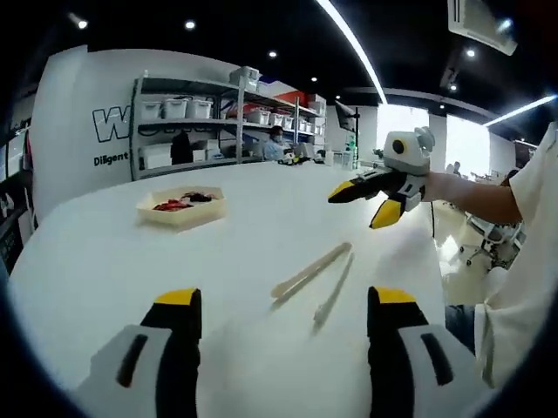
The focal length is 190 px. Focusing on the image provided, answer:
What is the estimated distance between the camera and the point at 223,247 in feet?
0.816

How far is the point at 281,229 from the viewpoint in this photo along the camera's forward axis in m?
0.315

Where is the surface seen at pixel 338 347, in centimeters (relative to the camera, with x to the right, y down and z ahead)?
(4.4, 10.9, 11.0)

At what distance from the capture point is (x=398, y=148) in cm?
22.9

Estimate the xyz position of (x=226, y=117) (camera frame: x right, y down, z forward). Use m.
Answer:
(-0.920, -1.490, 2.636)

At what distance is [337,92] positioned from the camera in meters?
4.503

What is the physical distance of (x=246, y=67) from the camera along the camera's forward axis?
2221 mm

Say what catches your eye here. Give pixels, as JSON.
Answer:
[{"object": "shallow cream container", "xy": [181, 207]}, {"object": "white table", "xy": [105, 261]}]

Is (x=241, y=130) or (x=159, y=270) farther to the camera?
(x=241, y=130)

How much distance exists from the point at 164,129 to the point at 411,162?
110.64 inches

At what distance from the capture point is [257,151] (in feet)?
9.195

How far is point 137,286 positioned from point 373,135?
18.949 feet

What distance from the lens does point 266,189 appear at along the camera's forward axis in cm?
58.6

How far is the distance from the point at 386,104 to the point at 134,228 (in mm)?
6022

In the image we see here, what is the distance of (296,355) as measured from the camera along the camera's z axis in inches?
4.14

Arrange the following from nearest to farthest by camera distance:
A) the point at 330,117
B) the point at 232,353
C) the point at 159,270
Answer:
the point at 232,353 < the point at 159,270 < the point at 330,117

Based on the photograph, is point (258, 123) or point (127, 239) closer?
point (127, 239)

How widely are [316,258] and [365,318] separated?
0.362 ft
